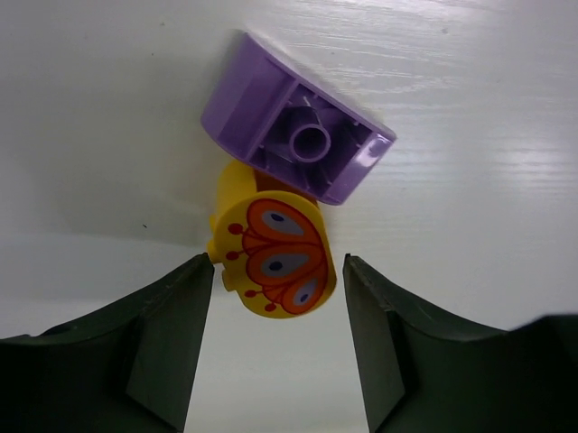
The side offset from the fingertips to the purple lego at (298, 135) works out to 0.3 inches right.
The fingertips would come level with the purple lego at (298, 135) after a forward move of 0.3 inches.
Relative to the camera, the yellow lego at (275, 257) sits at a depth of 5.0 inches.
